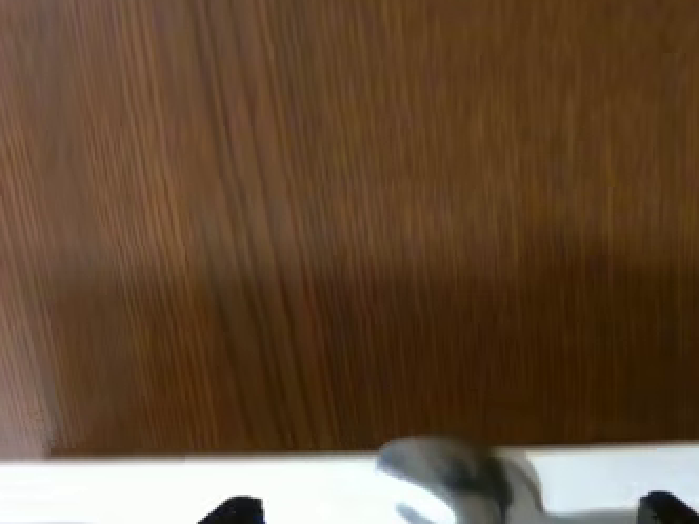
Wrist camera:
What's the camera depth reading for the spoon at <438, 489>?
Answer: ~17.0cm
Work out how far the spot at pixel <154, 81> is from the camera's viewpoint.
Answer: ~21.6cm
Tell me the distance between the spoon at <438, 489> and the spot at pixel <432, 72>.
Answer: ~11.8cm
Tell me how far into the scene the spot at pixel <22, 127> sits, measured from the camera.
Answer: ~22.5cm
